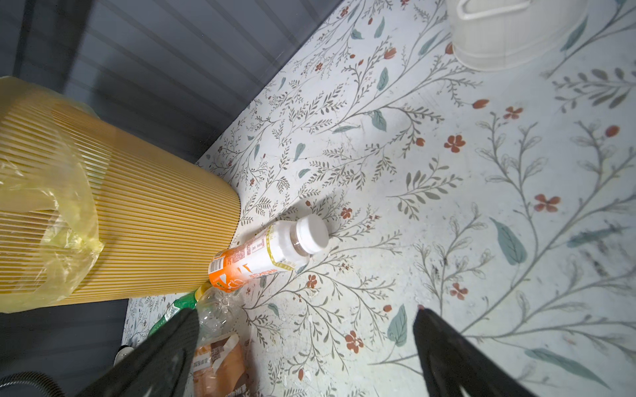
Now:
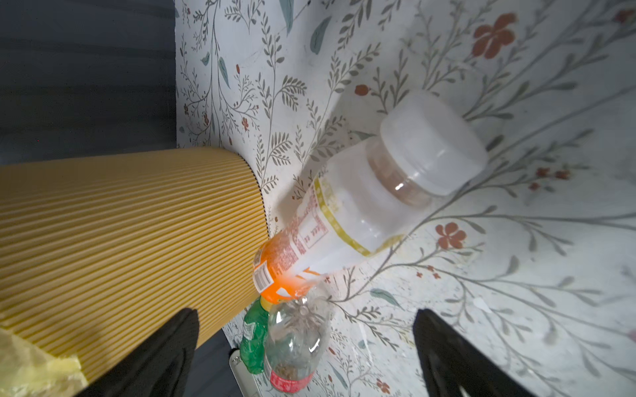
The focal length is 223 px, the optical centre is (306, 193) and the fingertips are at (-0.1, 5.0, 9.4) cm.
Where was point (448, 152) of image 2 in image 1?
[310, 237]
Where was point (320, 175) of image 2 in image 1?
[272, 224]
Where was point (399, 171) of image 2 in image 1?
[297, 239]
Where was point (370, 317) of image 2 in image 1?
[260, 322]
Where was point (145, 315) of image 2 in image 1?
[141, 248]
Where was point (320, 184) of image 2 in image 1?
[270, 227]
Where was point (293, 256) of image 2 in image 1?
[242, 255]
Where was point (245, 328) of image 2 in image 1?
[169, 309]
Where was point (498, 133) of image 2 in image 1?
[337, 245]
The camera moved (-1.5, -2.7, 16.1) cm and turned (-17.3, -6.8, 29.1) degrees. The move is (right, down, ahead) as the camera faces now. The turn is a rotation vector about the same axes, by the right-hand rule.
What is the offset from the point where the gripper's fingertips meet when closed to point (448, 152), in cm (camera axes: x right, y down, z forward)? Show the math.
Match in image 1: (310, 237)
Lens distortion: small
Without the rotation = (310, 237) rotated by (17.3, 6.8, -29.1) degrees = (340, 158)
Shift in x = 340 − 448 = -108 px
Pixels from centre = 340 − 306 = 34 px
Depth = (focal length × move right − pixels from centre × move ahead) ÷ shift = (223 × (-1.5) − 34 × 16.1) ÷ (-108) = (-334.5 − 547.4) ÷ (-108) = -881.9 ÷ (-108) = 8.2 cm
Right of the camera = (x − centre x) × depth ÷ focal length = (448 − 306) × 8.2 ÷ 223 = 5.2 cm
Down from the camera = (y − centre y) × depth ÷ focal length = (152 − 193) × 8.2 ÷ 223 = -1.5 cm
From the fingertips = (right, down, depth) − fingertips = (5.2, -1.5, 8.2) − (-0.1, 5.0, 9.4) = (5.3, -6.5, -1.2) cm
Between the fingers? no
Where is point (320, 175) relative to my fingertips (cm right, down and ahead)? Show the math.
Match in image 1: (272, 224)
Lens distortion: small, but non-square pixels can throw off triangulation
Estimated depth ≈ 11.2 cm
Right of the camera = (x − centre x) × depth ÷ focal length = (320 − 306) × 11.2 ÷ 223 = 0.7 cm
Down from the camera = (y − centre y) × depth ÷ focal length = (175 − 193) × 11.2 ÷ 223 = -0.9 cm
From the fingertips = (right, down, depth) − fingertips = (0.7, -0.9, 11.2) − (-0.1, 5.0, 9.4) = (0.8, -5.9, 1.8) cm
Between the fingers? no
